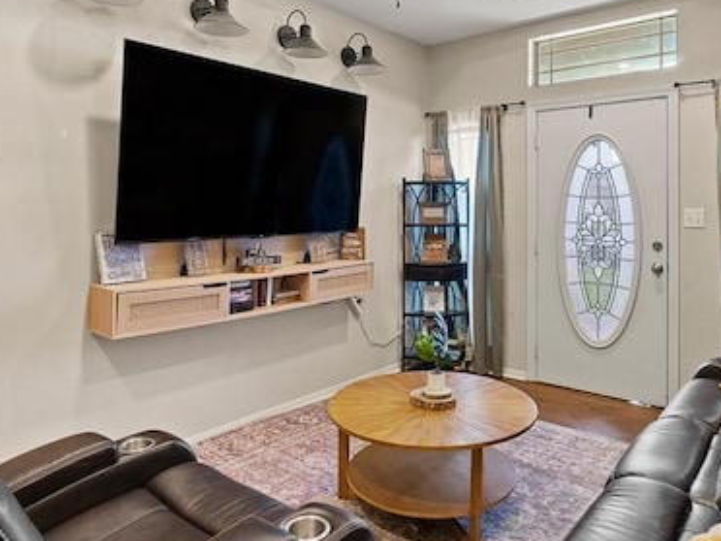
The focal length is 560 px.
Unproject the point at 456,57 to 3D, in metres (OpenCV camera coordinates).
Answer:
(0.85, -1.87, 4.73)

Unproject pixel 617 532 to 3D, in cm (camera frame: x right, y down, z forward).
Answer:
(71, 71, 153)

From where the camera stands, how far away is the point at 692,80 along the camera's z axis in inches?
138

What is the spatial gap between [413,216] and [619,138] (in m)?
1.70

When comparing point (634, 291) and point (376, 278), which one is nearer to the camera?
point (634, 291)

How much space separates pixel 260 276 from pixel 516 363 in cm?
231

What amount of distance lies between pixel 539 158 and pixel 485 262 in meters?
0.96

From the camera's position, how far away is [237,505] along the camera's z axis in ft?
5.62

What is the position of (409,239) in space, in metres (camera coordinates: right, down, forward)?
(0.44, -0.27, 4.73)

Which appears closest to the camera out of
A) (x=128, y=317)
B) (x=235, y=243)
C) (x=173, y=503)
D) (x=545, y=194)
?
(x=173, y=503)

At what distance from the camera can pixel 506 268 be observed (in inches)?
179

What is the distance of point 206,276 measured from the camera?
132 inches

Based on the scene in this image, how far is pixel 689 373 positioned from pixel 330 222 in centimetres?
266

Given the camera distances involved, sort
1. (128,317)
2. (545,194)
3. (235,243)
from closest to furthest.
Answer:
(128,317) < (235,243) < (545,194)

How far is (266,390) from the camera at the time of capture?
3860 mm

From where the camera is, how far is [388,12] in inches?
161

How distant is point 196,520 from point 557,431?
2.43 metres

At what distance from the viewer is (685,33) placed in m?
3.52

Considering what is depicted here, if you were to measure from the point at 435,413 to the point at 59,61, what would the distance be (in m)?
2.47

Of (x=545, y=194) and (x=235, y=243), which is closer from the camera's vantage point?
(x=235, y=243)

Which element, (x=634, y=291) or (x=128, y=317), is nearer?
(x=128, y=317)

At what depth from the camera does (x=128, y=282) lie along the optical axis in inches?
121

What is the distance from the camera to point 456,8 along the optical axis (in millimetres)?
3999
